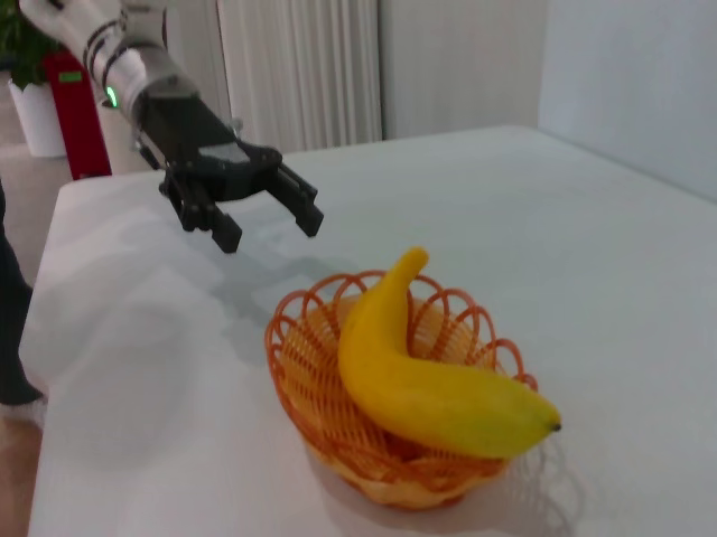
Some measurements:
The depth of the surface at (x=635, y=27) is 27.9 inches.
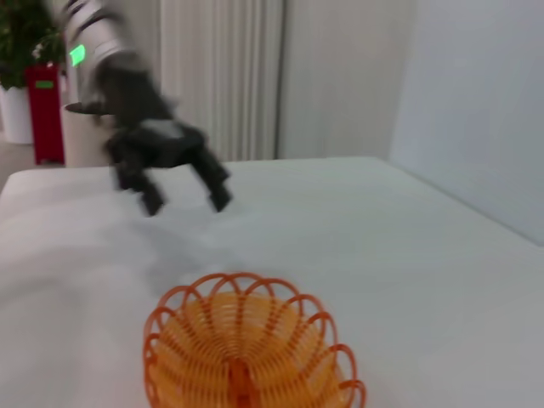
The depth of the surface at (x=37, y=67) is 97.8 inches.
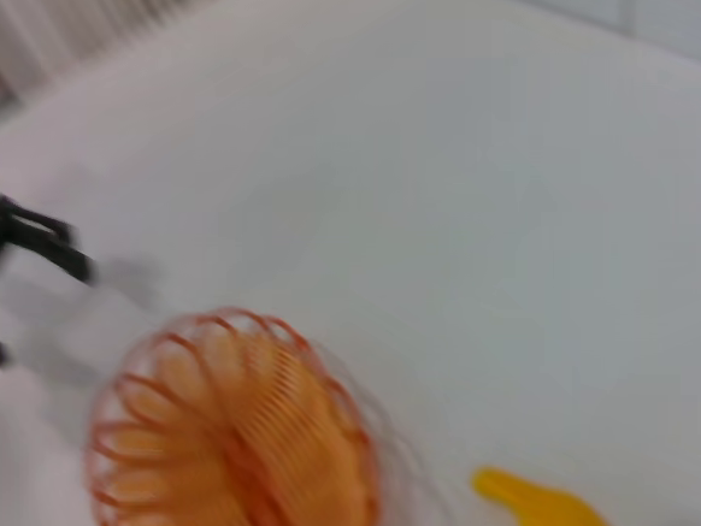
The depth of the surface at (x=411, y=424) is 14.6 inches.
